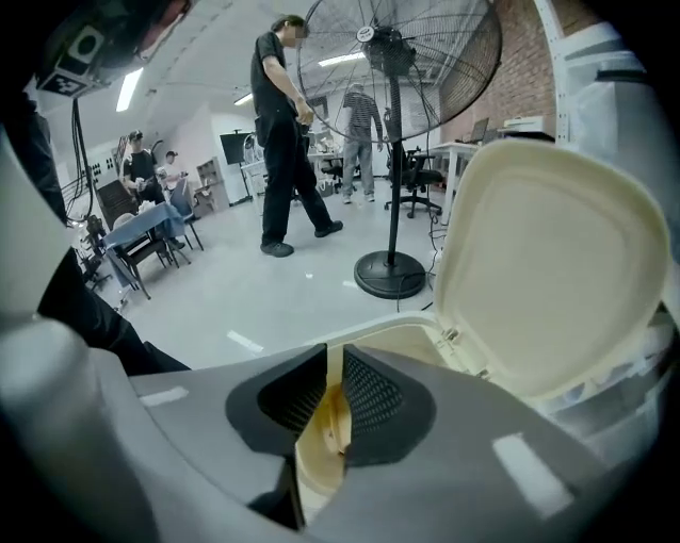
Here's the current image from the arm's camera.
- Which object, point (x=378, y=197) or point (x=269, y=236), has more distance to the camera?
- Point (x=378, y=197).
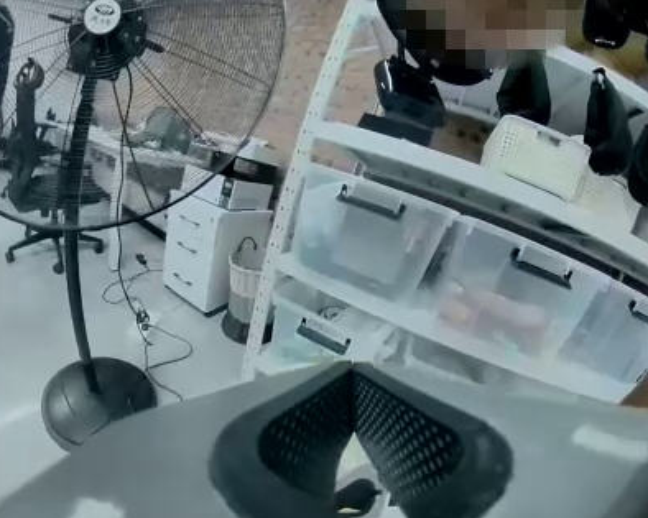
- Which object, point (x=380, y=405) or point (x=472, y=344), has more distance to the camera?
- Point (x=472, y=344).
